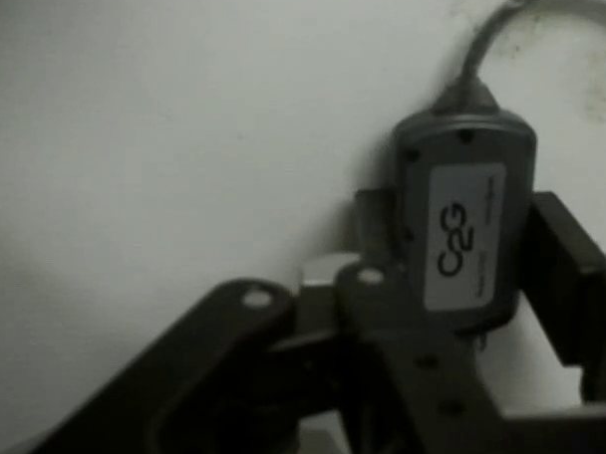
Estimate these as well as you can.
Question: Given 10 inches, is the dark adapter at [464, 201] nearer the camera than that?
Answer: Yes

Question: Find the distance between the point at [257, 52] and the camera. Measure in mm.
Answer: Estimated at 166 millimeters.

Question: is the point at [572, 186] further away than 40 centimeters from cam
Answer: No

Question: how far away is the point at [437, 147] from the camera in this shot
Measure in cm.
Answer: The depth is 14.8 centimeters.

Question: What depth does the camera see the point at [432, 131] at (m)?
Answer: 0.147 meters from the camera.

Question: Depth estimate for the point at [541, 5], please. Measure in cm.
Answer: Depth: 15.7 centimeters.

